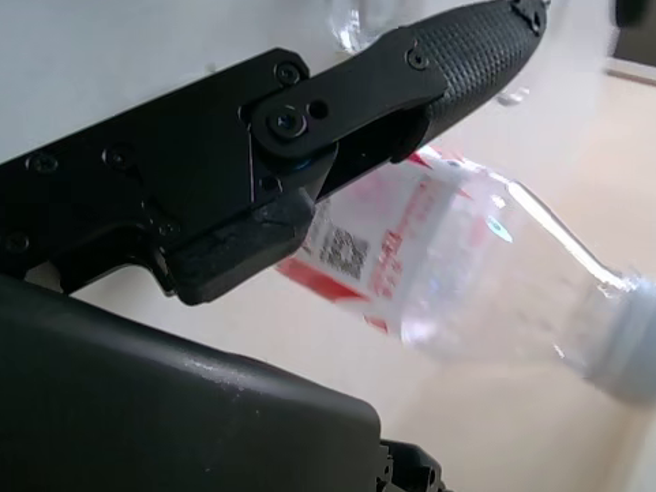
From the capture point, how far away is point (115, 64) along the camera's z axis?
0.550 ft

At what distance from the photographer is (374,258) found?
5.56 inches

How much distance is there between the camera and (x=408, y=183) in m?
0.14

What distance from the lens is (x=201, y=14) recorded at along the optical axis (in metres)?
0.18

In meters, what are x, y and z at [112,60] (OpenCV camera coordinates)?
(-0.065, -0.056, 0.167)

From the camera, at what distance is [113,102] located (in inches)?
6.76

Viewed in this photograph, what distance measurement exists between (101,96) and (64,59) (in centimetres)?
1.5

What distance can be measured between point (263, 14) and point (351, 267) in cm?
11.7

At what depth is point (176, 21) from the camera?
7.04 inches

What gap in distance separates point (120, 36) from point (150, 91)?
20 mm

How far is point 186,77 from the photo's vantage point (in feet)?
0.62

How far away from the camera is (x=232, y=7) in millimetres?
194

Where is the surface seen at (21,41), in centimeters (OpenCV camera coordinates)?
(-8.0, -5.3, 14.4)

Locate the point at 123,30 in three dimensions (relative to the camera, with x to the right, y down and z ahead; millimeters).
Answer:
(-62, -65, 166)

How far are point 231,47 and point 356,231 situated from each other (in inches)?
3.96

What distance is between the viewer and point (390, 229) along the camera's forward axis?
13.8cm
